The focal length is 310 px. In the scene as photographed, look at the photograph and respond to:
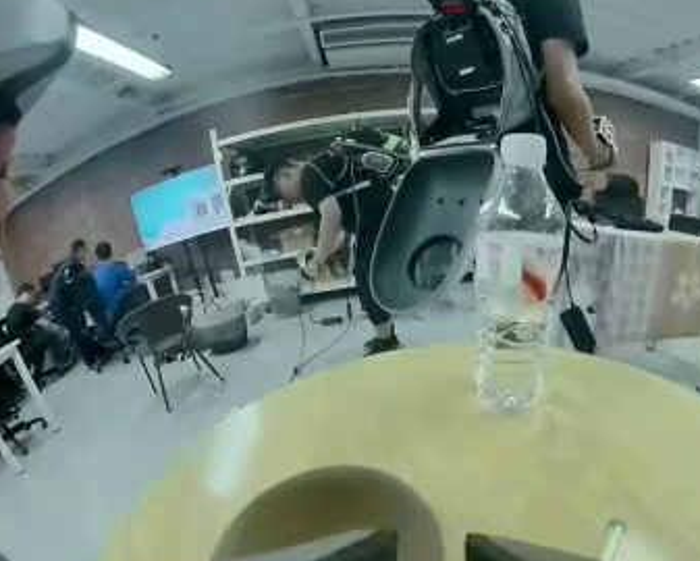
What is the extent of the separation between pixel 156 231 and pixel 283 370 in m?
2.60

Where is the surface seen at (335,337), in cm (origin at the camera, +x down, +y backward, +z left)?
(45.8, -259.2, 12.6)

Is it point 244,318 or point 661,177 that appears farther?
point 661,177

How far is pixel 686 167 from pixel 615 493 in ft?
19.89

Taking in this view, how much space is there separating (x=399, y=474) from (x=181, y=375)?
2.72 metres

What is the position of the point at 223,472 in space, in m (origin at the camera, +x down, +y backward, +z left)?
(0.156, -0.241, 0.120)

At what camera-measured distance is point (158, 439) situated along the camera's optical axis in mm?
1649

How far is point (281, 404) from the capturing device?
32.9 centimetres

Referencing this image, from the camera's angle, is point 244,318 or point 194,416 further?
point 244,318

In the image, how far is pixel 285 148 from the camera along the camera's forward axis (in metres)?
3.63

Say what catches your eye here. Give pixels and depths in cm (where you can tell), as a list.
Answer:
- bowl [312,524]
- water bottle [512,298]
- thin stick [613,541]: 9.3 cm

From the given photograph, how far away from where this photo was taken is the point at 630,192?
1938mm

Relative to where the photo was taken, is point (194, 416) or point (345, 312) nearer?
point (194, 416)

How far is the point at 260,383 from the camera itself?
2056mm

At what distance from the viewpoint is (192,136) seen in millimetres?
3808

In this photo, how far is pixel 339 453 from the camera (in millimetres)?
234

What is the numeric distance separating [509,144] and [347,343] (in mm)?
2296

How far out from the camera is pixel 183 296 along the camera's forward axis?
2.10 meters
